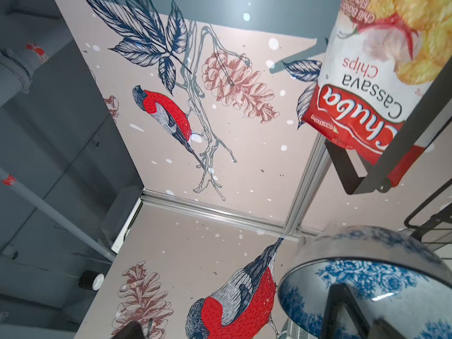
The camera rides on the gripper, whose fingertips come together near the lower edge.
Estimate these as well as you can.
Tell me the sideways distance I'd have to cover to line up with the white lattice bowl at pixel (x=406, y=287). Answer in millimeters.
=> Measured sideways from the fingers, the position of the white lattice bowl at pixel (x=406, y=287) is 116 millimeters right.
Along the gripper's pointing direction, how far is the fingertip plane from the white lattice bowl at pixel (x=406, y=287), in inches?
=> Looking down the gripper's axis, the fingertips are behind the white lattice bowl at pixel (x=406, y=287) by 2.6 inches.
